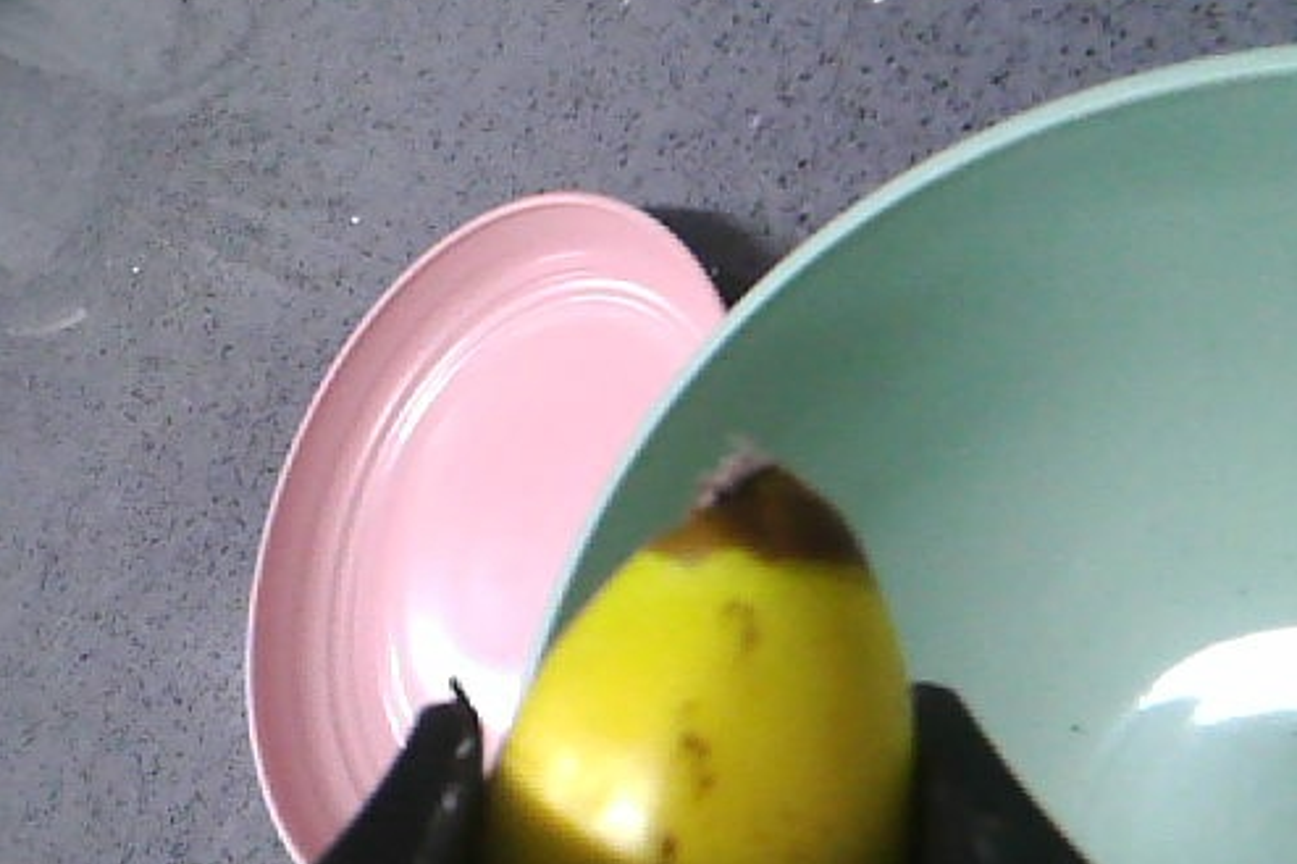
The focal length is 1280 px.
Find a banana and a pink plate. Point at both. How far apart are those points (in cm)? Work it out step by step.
Banana: pixel (694, 839), depth ≈ 8.4 cm
Pink plate: pixel (473, 418), depth ≈ 38.2 cm
Difference across the image ≈ 6.1 cm
Depth difference = 38.2 - 8.4 = 29.8 cm
Straight-line distance = sqrt(difference across the image^2 + depth difference^2) = sqrt(6.1^2 + 29.8^2) = 30.4 cm
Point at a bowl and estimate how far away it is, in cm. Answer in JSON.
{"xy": [1119, 374], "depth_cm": 19.4}
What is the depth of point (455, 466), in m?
0.383
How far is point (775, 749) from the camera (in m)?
0.087
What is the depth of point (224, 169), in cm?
57.8
